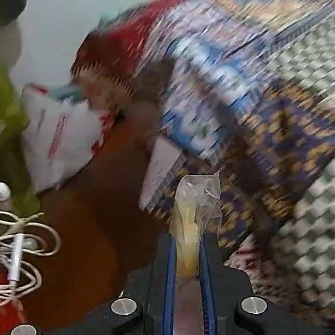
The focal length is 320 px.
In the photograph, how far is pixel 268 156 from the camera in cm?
35.1

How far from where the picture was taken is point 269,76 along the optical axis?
37.0cm

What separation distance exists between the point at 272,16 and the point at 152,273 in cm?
44.9

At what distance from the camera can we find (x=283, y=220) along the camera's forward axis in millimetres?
332

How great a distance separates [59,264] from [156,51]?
2.163 feet

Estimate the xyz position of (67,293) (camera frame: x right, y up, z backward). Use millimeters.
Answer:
(-266, -332, -773)

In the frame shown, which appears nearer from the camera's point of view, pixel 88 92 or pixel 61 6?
pixel 88 92

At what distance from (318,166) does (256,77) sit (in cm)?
13.5

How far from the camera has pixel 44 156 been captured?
92.5cm

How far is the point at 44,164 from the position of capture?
0.94m

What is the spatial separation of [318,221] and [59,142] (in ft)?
2.61

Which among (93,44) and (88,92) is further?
(88,92)

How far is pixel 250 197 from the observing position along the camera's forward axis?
0.38m

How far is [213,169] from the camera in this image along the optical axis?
394 mm

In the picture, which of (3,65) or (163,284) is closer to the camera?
(163,284)

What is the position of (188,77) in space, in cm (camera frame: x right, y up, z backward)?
(2.4, 10.9, -37.5)

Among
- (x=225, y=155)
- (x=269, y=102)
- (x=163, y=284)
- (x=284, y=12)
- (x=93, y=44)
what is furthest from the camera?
(x=93, y=44)

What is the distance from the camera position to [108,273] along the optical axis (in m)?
0.78

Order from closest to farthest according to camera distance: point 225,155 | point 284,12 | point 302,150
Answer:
1. point 302,150
2. point 225,155
3. point 284,12

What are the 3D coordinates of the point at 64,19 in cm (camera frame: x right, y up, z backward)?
(-37.3, 52.6, -101.9)

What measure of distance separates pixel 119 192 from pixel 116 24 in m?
0.53

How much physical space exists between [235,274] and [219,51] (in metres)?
0.34

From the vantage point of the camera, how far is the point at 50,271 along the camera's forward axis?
2.701 ft
